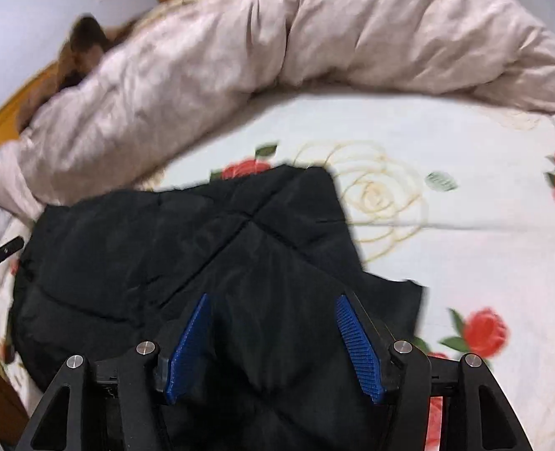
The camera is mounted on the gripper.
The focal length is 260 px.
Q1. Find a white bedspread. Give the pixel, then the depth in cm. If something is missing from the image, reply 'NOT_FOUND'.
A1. (462, 152), 27 centimetres

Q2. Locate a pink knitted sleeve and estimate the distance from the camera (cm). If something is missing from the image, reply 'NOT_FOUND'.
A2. NOT_FOUND

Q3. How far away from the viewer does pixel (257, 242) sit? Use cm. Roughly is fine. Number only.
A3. 17

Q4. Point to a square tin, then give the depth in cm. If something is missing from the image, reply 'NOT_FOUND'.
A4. NOT_FOUND

